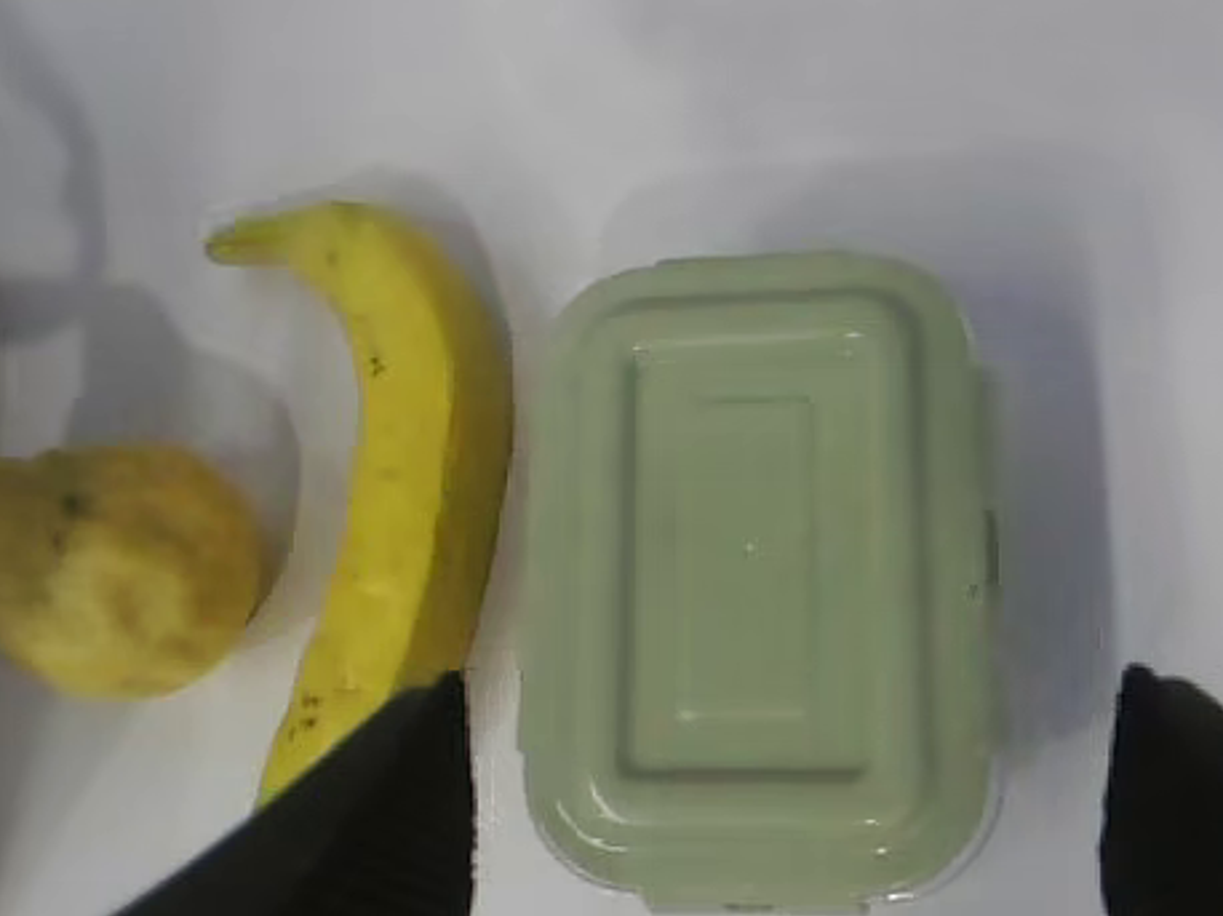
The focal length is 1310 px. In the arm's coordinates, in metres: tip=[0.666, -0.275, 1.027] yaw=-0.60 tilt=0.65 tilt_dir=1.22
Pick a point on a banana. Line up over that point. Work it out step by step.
Banana: pixel (404, 516)
Going straight down, the gripper lands at: (909, 761)
Offset right in the picture ≈ -0.129 m
Offset up in the picture ≈ 0.062 m
Picture right, in the arm's axes = (cos(yaw), sin(yaw)) = (cos(-0.60), sin(-0.60)) = (0.825, -0.565)
Picture up, in the arm's axes = (-sin(yaw), cos(yaw)) = (0.565, 0.825)
Move = offset right · picture right + offset up · picture up = -0.129 · (0.825, -0.565) + 0.062 · (0.565, 0.825) = (-0.071, 0.124) m
New position = tip + move = (0.666, -0.275) + (-0.071, 0.124) = (0.595, -0.151) m
Length of the move = √((-0.071)² + 0.124²) = 0.143 m
Lined up to begin with (within 0.02 m)? 0.143 ≥ 0.02, so no
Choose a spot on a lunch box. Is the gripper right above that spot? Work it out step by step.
Lunch box: pixel (751, 572)
Going straight down, the gripper lands at: (909, 761)
Offset right in the picture ≈ -0.033 m
Offset up in the picture ≈ 0.041 m
Picture right, in the arm's axes = (cos(yaw), sin(yaw)) = (cos(-0.60), sin(-0.60)) = (0.825, -0.565)
Picture up, in the arm's axes = (-sin(yaw), cos(yaw)) = (0.565, 0.825)
Move = offset right · picture right + offset up · picture up = -0.033 · (0.825, -0.565) + 0.041 · (0.565, 0.825) = (-0.004, 0.052) m
New position = tip + move = (0.666, -0.275) + (-0.004, 0.052) = (0.662, -0.223) m
Length of the move = √((-0.004)² + 0.052²) = 0.052 m
Lined up (within 0.02 m)? 0.052 ≥ 0.02, so no
